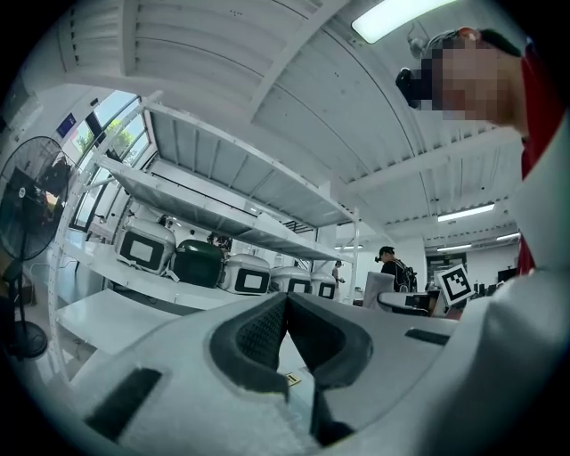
Along the camera's viewing axis, pixel (357, 251) is 1.21 metres out.
Along the camera's viewing axis, pixel (178, 130) is 0.63 metres out.
Along the camera's viewing axis, pixel (321, 265) is 1.54 metres out.
Along the camera's viewing axis, pixel (225, 228) is 1.06 metres out.
Along the camera's viewing axis, pixel (358, 112) is 1.15 metres out.
Along the camera's viewing axis, pixel (339, 118) is 1.29 metres out.
